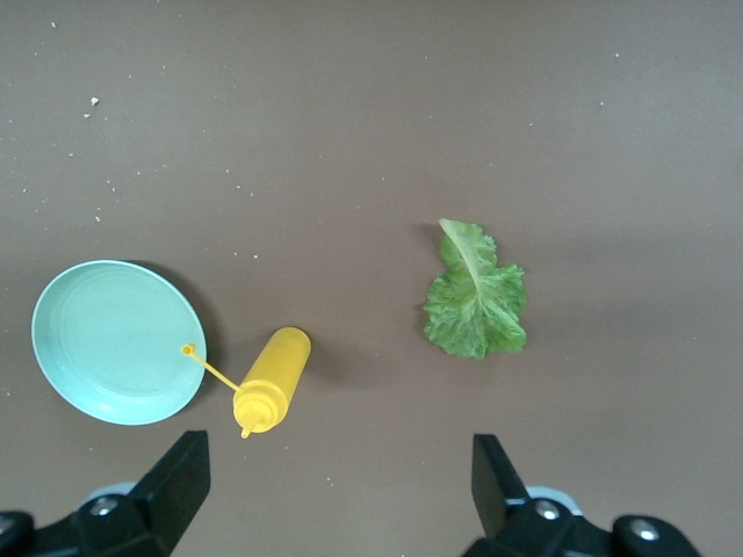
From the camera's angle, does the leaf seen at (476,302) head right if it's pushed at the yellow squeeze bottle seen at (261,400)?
no
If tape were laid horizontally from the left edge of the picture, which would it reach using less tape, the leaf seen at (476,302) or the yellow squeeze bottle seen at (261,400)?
the yellow squeeze bottle
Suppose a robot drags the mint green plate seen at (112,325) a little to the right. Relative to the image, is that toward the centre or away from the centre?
toward the centre
